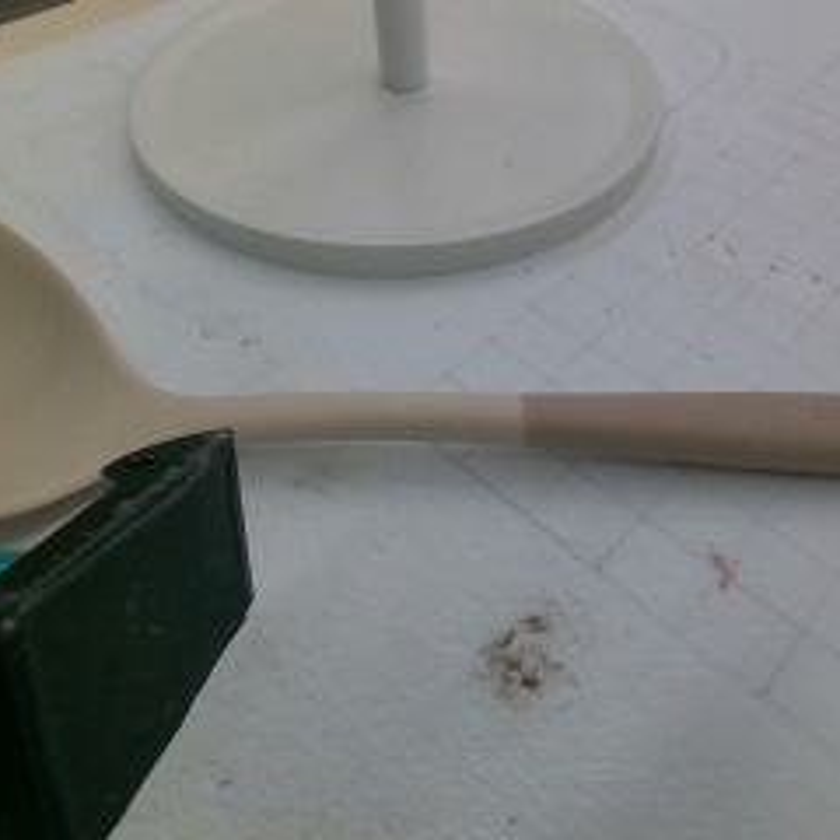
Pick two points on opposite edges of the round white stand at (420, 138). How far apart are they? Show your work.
True span ≈ 19.6 cm
Edges: (134, 138), (656, 138)
Span in the image = 656 − 134 = 522 px
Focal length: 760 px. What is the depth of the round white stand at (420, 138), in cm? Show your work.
Distance = focal length × true span ÷ span in the image = 760 × 19.6 ÷ 522 = 28.5 cm
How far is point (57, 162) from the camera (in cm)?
28.6
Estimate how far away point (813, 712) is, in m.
0.174
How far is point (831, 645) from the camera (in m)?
0.184
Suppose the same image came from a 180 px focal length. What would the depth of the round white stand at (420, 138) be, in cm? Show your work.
Distance = focal length × true span ÷ span in the image = 180 × 19.6 ÷ 522 = 6.8 cm
